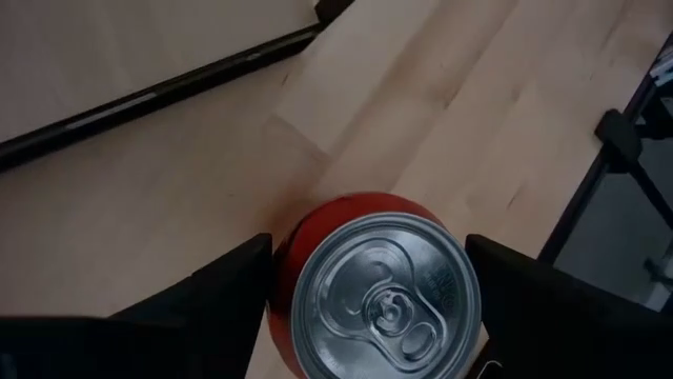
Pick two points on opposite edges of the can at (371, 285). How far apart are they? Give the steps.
True size ≈ 5.8 cm
Opposite edges: (273, 286), (477, 284)
Size in pixels = √((477 − 273)² + (286 − 284)²) = 204 px
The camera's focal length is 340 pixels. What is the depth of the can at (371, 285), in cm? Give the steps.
Distance from the camera = focal length × true size ÷ size in pixels = 340 × 5.8 ÷ 204 = 9.7 cm
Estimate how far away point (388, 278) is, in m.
0.10
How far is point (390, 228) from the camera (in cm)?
9.5
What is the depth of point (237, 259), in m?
0.08
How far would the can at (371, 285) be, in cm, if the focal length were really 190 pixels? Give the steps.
Distance from the camera = focal length × true size ÷ size in pixels = 190 × 5.8 ÷ 204 = 5.4 cm
